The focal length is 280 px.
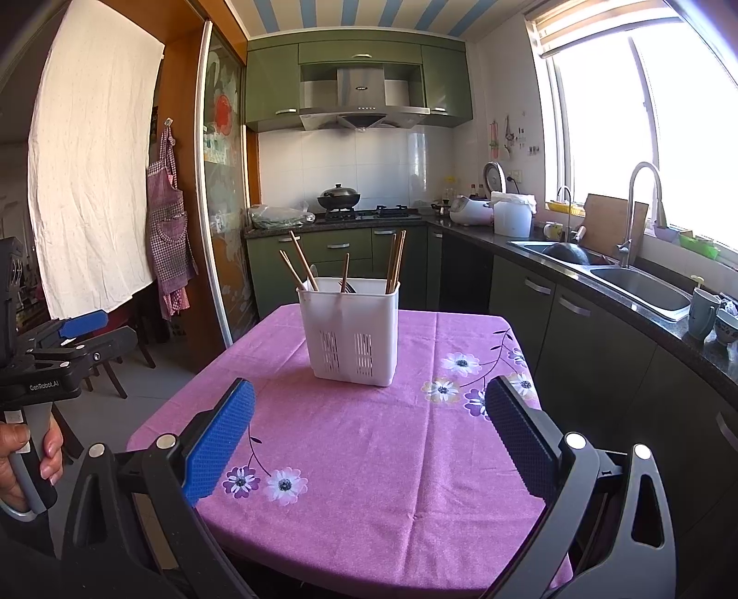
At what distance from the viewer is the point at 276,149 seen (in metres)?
2.071

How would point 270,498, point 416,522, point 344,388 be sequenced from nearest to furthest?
point 416,522 < point 270,498 < point 344,388

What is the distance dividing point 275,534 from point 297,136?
8.277 ft

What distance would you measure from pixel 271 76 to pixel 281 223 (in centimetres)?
118.3

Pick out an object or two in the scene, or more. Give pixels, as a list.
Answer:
- sticks (303, 260)

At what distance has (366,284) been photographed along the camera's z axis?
1.422ft

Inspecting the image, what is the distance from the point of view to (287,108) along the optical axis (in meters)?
1.634

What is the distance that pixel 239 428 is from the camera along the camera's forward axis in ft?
0.309

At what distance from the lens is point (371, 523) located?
224 mm

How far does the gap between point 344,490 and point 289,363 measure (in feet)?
0.942

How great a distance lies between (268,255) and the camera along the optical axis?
73.84 inches

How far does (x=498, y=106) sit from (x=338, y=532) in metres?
2.320

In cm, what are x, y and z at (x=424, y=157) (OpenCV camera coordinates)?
(51.2, -130.2, 224.5)

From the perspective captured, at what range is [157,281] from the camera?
1.200 m

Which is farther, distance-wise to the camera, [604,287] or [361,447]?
[604,287]

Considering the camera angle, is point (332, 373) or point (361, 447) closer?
point (361, 447)

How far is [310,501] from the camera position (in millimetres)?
250

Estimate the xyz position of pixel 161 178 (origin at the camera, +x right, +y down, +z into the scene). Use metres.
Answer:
(-1.045, -0.642, 1.059)
